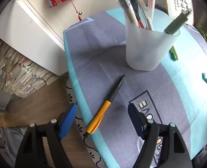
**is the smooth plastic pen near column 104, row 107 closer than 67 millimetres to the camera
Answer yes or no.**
no

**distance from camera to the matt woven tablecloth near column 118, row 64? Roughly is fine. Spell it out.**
one hundred fifty-five millimetres

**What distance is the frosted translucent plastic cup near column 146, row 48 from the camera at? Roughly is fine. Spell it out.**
eighty-two millimetres

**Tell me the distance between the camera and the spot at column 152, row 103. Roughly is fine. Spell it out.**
one hundred twenty-three millimetres

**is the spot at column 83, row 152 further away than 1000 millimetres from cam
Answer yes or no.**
no

